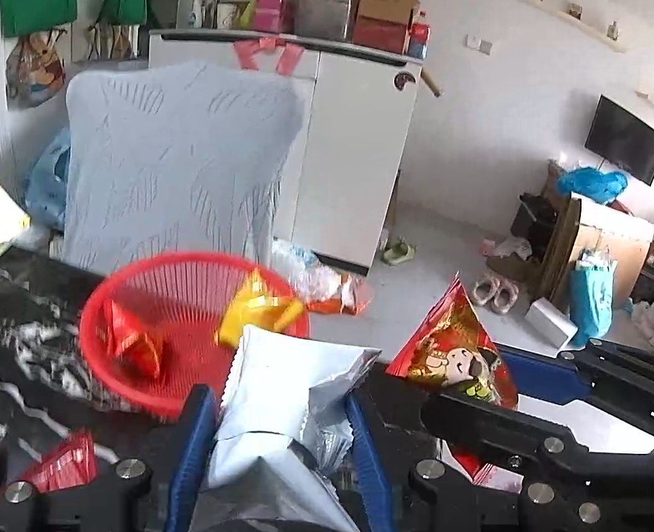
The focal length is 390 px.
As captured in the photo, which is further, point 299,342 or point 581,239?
point 581,239

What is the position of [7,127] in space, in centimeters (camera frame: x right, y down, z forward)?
(-157.3, -75.8, 134.7)

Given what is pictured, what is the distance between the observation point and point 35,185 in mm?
1292

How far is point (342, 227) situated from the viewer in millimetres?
1713

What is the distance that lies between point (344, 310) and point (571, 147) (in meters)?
2.066

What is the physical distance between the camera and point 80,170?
569mm

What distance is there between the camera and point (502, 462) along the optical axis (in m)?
0.100

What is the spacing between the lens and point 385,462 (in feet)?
0.253

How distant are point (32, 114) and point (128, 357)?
201.2cm

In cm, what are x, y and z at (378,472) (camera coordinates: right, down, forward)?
(1.3, 4.4, 7.5)

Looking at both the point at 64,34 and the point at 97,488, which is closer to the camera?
the point at 97,488

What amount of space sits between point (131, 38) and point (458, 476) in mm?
2776

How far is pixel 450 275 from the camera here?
1.986 metres

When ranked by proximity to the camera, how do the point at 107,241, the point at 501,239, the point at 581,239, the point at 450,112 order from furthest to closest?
the point at 501,239, the point at 450,112, the point at 581,239, the point at 107,241

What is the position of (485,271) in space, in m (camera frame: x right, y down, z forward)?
(0.935, 0.016, 2.131)

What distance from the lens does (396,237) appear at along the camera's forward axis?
2.202m

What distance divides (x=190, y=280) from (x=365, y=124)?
1.278 m

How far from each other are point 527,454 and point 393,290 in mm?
1680

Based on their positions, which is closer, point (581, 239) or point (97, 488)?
point (97, 488)

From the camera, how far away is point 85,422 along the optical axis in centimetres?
22.9

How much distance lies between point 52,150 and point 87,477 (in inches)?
63.88

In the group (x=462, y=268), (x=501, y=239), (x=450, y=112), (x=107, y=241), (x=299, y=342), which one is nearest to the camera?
(x=299, y=342)

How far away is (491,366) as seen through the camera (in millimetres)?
137
